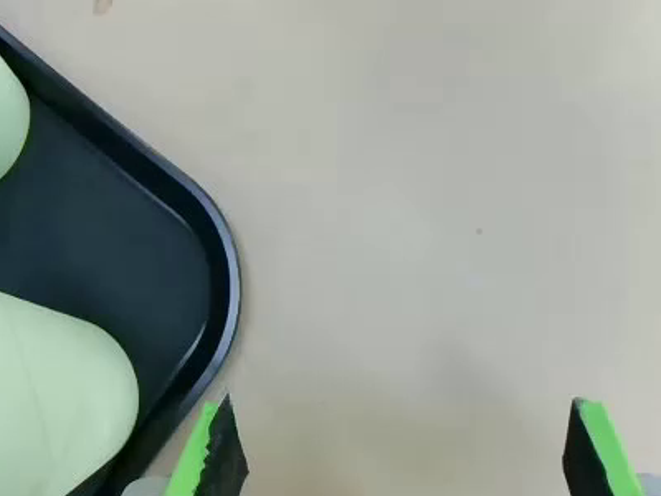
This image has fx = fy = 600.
Operator: what is distance between the surface at [582, 316] and the tray located at [200, 253]
Report lengths in centimeters. No need to be exact. Spell it out.
Robot: Seventeen centimetres
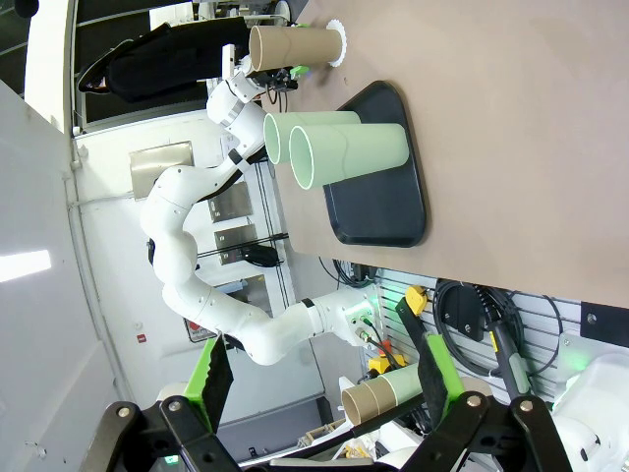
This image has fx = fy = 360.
Operator: what is distance between the surface at [20, 206] and the brown cup located at [294, 44]
Report lengths in centimeters. No need to be exact. Spell it out.
Robot: Two hundred eighty-eight centimetres
